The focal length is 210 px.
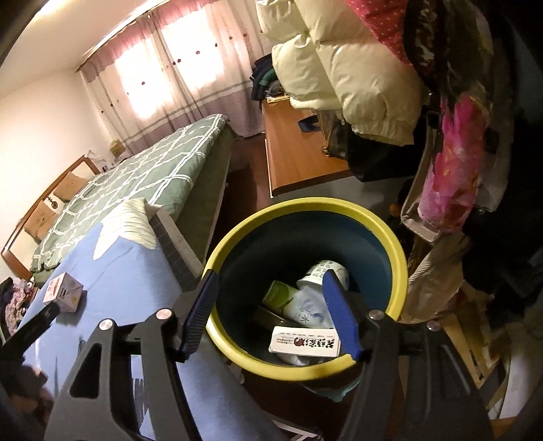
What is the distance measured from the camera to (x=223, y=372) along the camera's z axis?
5.54 inches

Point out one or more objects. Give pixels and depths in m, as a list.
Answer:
- white wrapper (305, 307): 0.306 m
- yellow-rimmed dark bin (384, 234): 0.215 m

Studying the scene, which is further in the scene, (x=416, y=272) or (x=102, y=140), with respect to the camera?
(x=102, y=140)

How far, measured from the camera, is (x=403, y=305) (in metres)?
0.150

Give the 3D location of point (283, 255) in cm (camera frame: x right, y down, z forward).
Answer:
(2.3, 5.4, 33.4)

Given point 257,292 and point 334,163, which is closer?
point 257,292

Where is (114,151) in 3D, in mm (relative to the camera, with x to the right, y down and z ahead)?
(-2608, -1184, 2661)

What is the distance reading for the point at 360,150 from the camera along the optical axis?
332 millimetres

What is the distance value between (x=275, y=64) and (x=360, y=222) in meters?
0.287

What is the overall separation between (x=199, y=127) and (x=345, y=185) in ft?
4.963

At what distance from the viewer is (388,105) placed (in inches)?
6.56

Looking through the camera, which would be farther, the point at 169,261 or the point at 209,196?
the point at 209,196

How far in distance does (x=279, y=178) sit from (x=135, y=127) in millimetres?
3132

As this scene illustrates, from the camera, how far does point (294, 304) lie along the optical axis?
0.309 m

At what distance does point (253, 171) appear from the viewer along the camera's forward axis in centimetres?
219.1

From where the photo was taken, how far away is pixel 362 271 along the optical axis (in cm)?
28.1

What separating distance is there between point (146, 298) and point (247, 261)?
0.160 meters

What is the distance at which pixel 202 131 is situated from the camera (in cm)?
146.9
